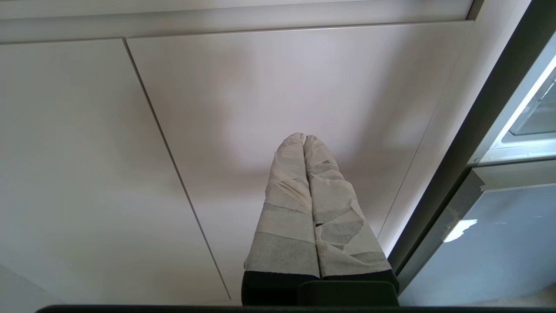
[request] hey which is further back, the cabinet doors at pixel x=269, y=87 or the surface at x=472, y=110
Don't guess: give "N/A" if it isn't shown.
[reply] The surface at x=472, y=110.
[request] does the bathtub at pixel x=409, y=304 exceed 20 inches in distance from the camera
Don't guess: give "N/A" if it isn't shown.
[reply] N/A
